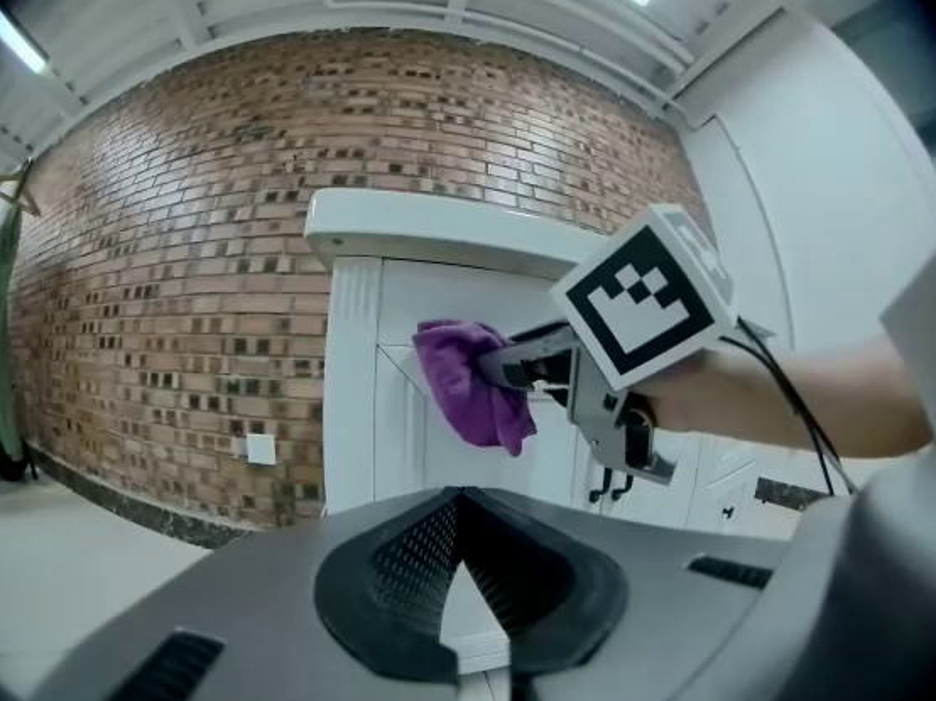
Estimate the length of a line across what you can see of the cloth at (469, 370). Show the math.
Physical size ≈ 11.5 cm
Edge pixels: (453, 319), (493, 447)
Size in pixels = √((493 − 453)² + (447 − 319)²) = 134 px
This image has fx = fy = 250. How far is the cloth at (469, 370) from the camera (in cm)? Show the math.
Depth = focal length × physical size ÷ size in pixels = 250 × 11.5 ÷ 134 = 21.5 cm
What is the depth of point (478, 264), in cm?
25.5
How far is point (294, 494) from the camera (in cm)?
61.9
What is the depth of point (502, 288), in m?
0.267
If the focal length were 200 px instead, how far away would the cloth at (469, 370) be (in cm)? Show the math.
Depth = focal length × physical size ÷ size in pixels = 200 × 11.5 ÷ 134 = 17.2 cm
